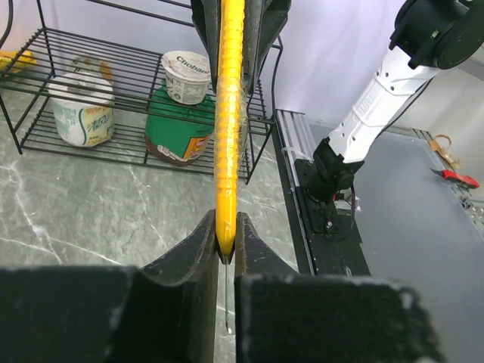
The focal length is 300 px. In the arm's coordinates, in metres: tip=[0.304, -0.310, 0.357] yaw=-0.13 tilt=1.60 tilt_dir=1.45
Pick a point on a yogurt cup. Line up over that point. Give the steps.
Yogurt cup: pixel (187, 76)
Spot straight below the gripper: (177, 355)
Offset right in the image ≈ -0.056 m, after correcting for the viewing angle (in raw pixels, the point is right of the landing spot)
Offset up in the image ≈ 0.358 m
Image right, in the arm's axes = (cos(yaw), sin(yaw)) = (cos(-0.13), sin(-0.13)) = (0.992, -0.130)
Image up, in the arm's axes = (-sin(yaw), cos(yaw)) = (0.130, 0.992)
Move = offset right * image right + offset up * image up = -0.056 * (0.992, -0.130) + 0.358 * (0.130, 0.992) = (-0.009, 0.362) m
Target = tip + move = (0.304, -0.310) + (-0.009, 0.362) = (0.295, 0.052) m
Distance to move = sqrt((-0.009)^2 + 0.362^2) = 0.362 m
Lined up to begin with (within 0.02 m)? 0.362 >= 0.02, so no
